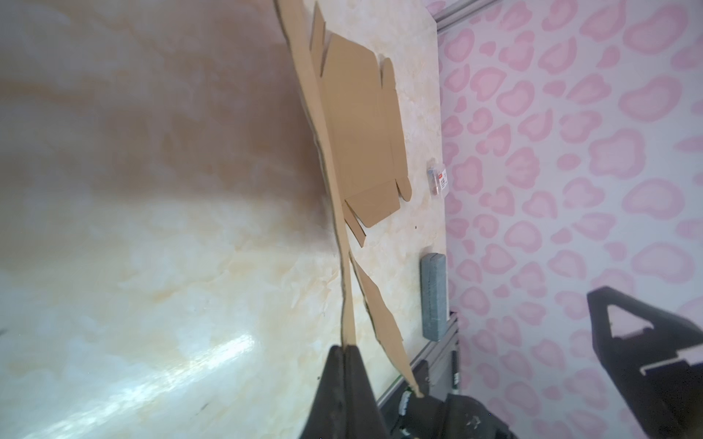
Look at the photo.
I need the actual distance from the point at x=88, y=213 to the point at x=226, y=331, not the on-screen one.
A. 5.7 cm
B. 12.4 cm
B.
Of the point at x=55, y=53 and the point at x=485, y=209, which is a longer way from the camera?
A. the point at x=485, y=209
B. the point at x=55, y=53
A.
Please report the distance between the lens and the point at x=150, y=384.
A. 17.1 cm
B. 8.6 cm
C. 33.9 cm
A.
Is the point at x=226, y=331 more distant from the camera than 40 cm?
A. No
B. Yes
A.
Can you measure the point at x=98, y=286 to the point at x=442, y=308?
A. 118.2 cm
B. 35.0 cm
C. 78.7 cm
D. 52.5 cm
D.
